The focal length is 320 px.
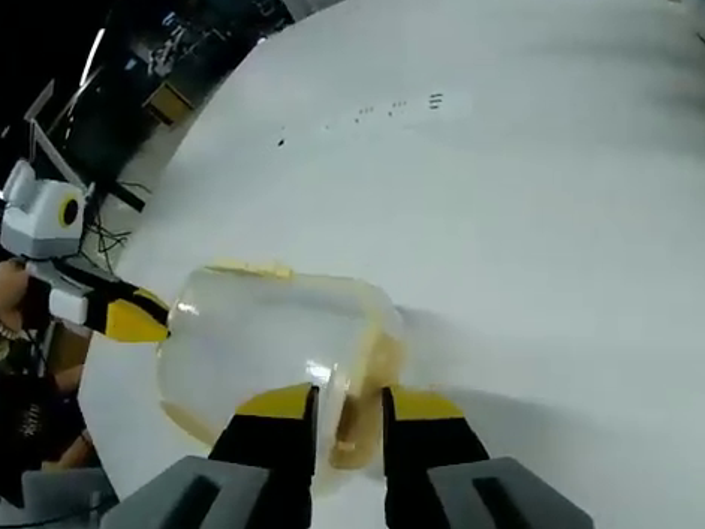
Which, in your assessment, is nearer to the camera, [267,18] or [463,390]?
[463,390]

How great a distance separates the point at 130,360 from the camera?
1.254ft

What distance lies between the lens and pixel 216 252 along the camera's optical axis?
1.184 ft

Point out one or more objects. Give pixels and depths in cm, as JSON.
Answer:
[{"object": "yellow latch", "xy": [362, 394], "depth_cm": 12.3}]

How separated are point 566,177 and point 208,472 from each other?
0.813 ft

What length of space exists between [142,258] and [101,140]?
5.63 meters

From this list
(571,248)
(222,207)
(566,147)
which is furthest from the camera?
(222,207)

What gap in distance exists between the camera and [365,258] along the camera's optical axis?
0.24 m

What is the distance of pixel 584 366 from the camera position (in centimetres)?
13.4

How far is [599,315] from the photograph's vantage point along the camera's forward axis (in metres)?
0.14

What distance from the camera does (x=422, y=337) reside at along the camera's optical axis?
0.19 m

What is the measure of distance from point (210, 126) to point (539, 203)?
2.309 ft

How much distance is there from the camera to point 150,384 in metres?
0.33

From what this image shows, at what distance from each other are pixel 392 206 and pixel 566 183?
0.14 metres

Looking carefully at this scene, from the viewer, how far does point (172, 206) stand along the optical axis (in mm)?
527

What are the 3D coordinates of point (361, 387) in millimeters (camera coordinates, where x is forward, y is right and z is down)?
(123, 4, 50)

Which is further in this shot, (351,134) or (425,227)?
(351,134)

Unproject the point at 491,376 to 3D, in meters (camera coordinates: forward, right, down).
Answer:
(0.161, 0.079, 0.065)
